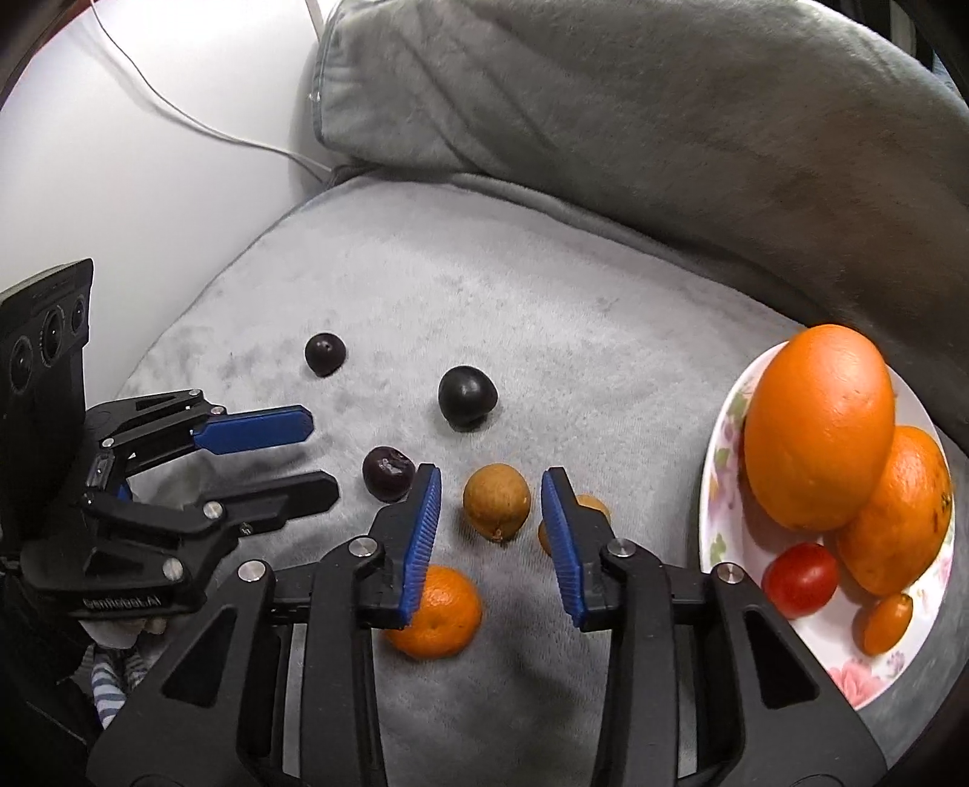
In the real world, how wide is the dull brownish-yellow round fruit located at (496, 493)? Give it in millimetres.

27

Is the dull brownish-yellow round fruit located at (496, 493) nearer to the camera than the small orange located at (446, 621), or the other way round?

small orange

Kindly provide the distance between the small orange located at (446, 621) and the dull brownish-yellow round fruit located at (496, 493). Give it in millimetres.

51

